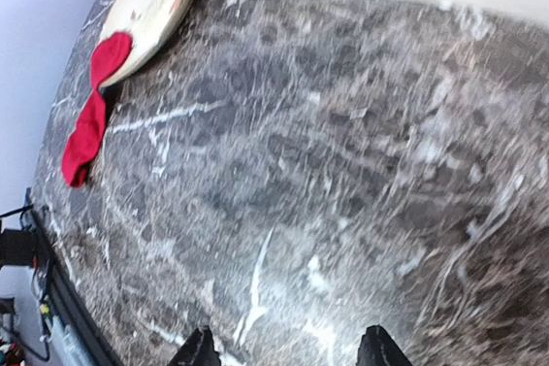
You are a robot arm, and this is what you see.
Which horizontal direction in the frame should the gripper slide to get away from the sock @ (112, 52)?
[1] left
[2] right
[2]
Looking at this shot, are the fingertips on the right side of the plate @ (150, 17)?
[1] Yes
[2] No
[1]
